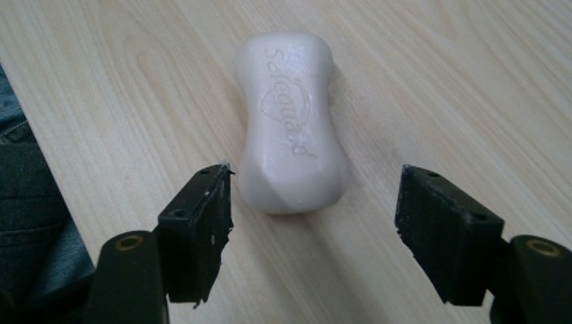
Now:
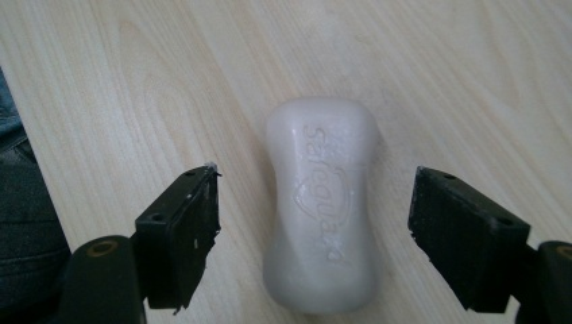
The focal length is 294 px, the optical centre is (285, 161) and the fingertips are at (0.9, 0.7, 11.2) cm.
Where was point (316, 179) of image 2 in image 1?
[278, 90]
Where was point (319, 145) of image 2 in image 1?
[278, 62]
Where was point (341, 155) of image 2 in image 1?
[299, 69]
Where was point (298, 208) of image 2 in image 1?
[265, 115]
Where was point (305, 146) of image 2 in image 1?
[267, 65]
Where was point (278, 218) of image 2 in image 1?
[249, 129]
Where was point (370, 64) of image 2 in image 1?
[324, 13]
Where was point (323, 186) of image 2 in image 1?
[285, 95]
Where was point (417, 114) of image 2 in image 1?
[369, 50]
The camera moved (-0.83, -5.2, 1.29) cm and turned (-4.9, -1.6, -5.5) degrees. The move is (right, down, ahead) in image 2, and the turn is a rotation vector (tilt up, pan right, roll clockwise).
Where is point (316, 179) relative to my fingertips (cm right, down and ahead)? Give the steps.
Same point in image 1: (278, 90)
Lens distortion: small
Corrected for the turn = (278, 90) rotated by (4.9, 1.6, 5.5) degrees = (294, 63)
Parallax in y = 63 - 179 = -116 px
Pixels from centre = 63 - 161 = -98 px
Depth = (focal length * move down - pixels from centre * move ahead) / parallax = (294 * (-5.2) - (-98) * 1.29) / (-116) = (-1528.8 - (-126.42)) / (-116) = -1402.38 / (-116) = 12.1 cm
Right of the camera = (x - centre x) * depth / focal length = (316 - 285) * 12.1 / 294 = 1.3 cm
Down from the camera = (y - centre y) * depth / focal length = (179 - 161) * 12.1 / 294 = 0.7 cm
Offset = (right, down, depth) - fingertips = (1.3, 0.7, 12.1) - (0.9, 0.7, 11.2) = (0.4, 0.0, 0.9) cm
Between the fingers? maybe
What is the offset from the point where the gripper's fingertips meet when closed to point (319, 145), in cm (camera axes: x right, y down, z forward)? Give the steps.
Same point in image 1: (278, 62)
Lens distortion: small
Corrected for the turn = (278, 62) rotated by (4.9, 1.6, 5.5) degrees = (297, 33)
Parallax in y = 33 - 145 = -112 px
Pixels from centre = 33 - 161 = -128 px
Depth = (focal length * move down - pixels from centre * move ahead) / parallax = (294 * (-5.2) - (-128) * 1.29) / (-112) = (-1528.8 - (-165.12)) / (-112) = -1363.68 / (-112) = 12.2 cm
Right of the camera = (x - centre x) * depth / focal length = (319 - 285) * 12.2 / 294 = 1.4 cm
Down from the camera = (y - centre y) * depth / focal length = (145 - 161) * 12.2 / 294 = -0.7 cm
Offset = (right, down, depth) - fingertips = (1.4, -0.7, 12.2) - (0.9, 0.7, 11.2) = (0.5, -1.4, 1.0) cm
Between the fingers? maybe
